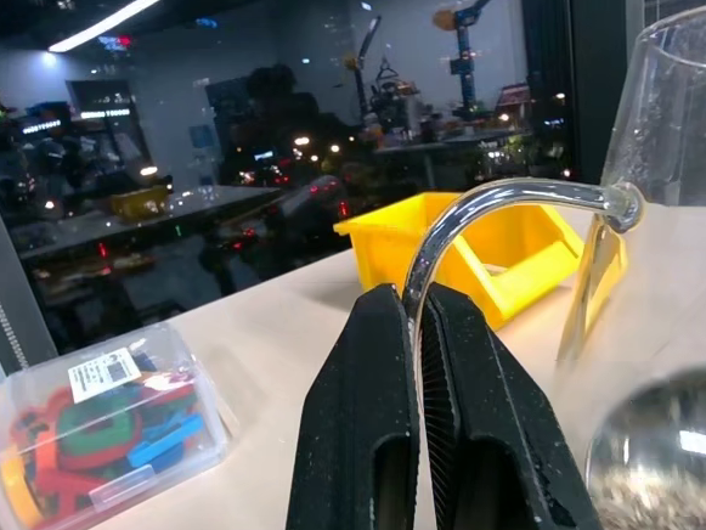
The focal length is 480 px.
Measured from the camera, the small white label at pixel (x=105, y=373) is 27.0 centimeters away.
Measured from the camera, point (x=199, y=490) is 24.0 centimeters away.
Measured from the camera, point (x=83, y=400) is 24.6 centimeters away.
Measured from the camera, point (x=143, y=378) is 25.9 centimeters away.
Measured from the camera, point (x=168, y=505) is 23.4 centimeters away.
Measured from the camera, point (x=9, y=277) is 54.4 centimeters away.
